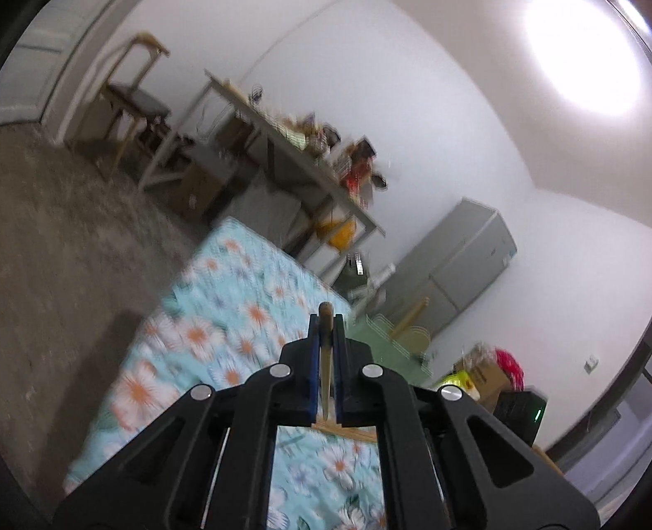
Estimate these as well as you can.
**Question:** Camera-to-spot at pixel (116, 190) range?
**Answer:** about 0.90m

**Question:** Between the spot at pixel (222, 254) and the spot at pixel (490, 166), which is at greater depth?
**Answer:** the spot at pixel (490, 166)

**Question:** Which lies at a shorter distance from the camera: the spot at pixel (237, 173) or the spot at pixel (428, 239)?
**Answer:** the spot at pixel (237, 173)

**Question:** Say whether the spot at pixel (449, 313) is located less than 5.5m from the camera that shot this. Yes or no?
**Answer:** yes

**Question:** What's the distance from my viewpoint to the spot at pixel (420, 181)?
**Answer:** about 2.35m

